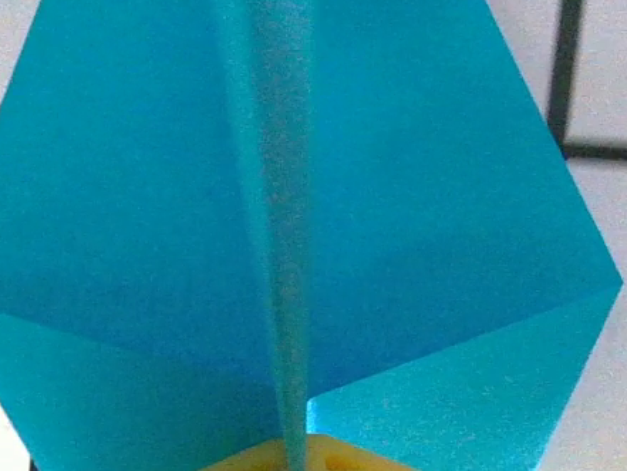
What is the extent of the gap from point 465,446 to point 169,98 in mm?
72

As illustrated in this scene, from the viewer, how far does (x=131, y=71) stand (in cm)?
8.7

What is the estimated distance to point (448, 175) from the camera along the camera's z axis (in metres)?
0.08

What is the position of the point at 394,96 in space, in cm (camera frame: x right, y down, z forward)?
(1.2, -2.1, 8.8)

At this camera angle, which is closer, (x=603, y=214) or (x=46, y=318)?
(x=46, y=318)

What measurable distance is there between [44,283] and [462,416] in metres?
0.07

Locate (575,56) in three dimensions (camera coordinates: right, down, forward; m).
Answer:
(0.045, -0.031, 0.101)

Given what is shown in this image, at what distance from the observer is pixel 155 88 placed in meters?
0.09

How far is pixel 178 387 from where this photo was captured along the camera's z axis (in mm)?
76

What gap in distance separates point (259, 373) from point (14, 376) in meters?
0.04

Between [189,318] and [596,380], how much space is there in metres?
0.07

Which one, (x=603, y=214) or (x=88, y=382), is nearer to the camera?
(x=88, y=382)

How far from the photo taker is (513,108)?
0.292ft

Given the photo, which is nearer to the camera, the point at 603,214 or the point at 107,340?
the point at 107,340

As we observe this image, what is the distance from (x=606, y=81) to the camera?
0.10m

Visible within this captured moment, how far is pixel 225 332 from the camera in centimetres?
7.5

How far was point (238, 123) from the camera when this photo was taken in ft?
0.28

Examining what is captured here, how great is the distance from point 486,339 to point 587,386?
0.04 metres

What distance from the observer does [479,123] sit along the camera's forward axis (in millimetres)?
88

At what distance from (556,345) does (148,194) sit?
0.211ft

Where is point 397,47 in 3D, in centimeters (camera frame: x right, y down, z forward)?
(1.3, -3.0, 9.1)
